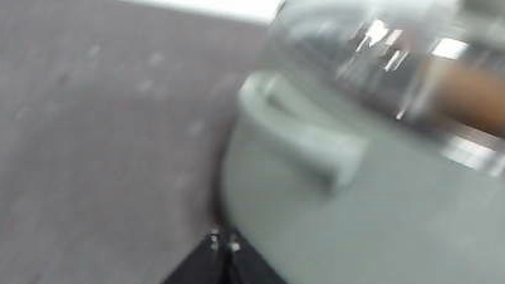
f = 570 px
- lateral correction for the corn @ (472,96): Right.
- jaw tips to the corn @ (472,96) forward along the gripper's pointing direction: 25.4 cm.
